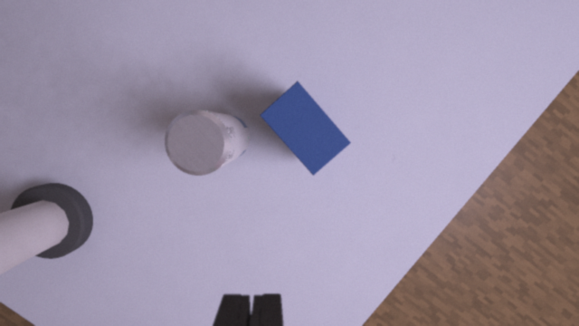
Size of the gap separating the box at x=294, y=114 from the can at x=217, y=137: 2.7 cm
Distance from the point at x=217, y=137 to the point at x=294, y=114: 6.6 cm
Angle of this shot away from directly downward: 7 degrees
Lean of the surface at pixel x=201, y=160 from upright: 90 degrees
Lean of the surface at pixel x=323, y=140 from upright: 90 degrees
